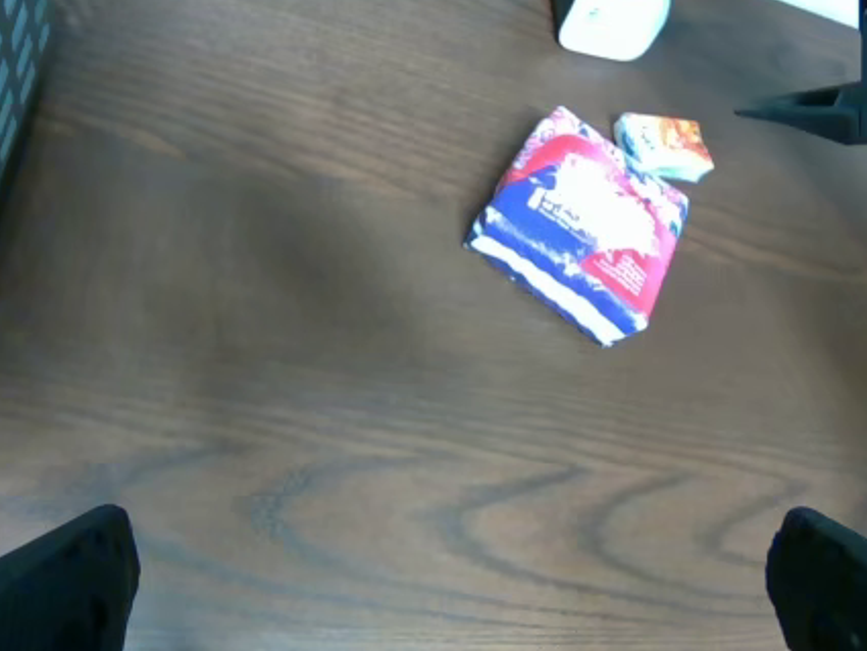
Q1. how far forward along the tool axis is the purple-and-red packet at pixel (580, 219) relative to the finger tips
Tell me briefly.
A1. 37.4cm from the fingertips.

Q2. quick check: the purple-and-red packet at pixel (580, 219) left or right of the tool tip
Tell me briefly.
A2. Going by the photo, right.

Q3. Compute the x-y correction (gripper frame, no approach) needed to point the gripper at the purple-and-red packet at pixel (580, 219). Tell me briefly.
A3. The gripper should go 9.1cm to the right and 7.6cm down.

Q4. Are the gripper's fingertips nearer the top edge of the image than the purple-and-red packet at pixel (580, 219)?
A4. No.

